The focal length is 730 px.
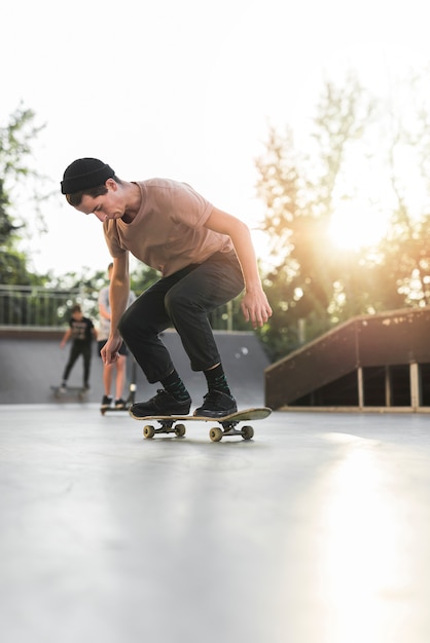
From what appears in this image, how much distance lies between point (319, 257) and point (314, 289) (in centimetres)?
180

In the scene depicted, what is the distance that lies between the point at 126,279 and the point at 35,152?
82.2 feet

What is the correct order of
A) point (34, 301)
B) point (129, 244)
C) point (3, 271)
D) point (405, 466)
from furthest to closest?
point (3, 271)
point (34, 301)
point (129, 244)
point (405, 466)

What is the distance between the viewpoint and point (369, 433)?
14.6 ft

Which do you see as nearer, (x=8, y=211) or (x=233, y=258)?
(x=233, y=258)

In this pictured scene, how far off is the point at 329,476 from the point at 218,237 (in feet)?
6.46

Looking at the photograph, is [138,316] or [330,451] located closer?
[330,451]

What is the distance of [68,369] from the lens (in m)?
14.4

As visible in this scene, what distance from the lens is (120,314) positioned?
434 cm

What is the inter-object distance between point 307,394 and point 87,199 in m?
6.75

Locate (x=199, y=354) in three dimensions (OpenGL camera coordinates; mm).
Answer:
(-86, -181, -3949)

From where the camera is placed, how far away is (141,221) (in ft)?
12.4

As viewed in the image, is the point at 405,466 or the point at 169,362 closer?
the point at 405,466

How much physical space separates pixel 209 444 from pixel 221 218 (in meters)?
1.17

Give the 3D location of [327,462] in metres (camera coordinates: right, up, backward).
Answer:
(0.44, -0.55, -2.83)

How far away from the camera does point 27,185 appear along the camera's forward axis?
2756 cm

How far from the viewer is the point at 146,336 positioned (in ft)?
13.6

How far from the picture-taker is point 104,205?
365 cm

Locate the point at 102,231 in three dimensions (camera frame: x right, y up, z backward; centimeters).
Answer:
(-64, 51, -412)

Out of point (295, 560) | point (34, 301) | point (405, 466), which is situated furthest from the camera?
point (34, 301)

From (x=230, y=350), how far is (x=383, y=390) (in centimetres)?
809

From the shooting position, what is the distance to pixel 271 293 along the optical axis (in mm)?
24250

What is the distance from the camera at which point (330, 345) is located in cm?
900
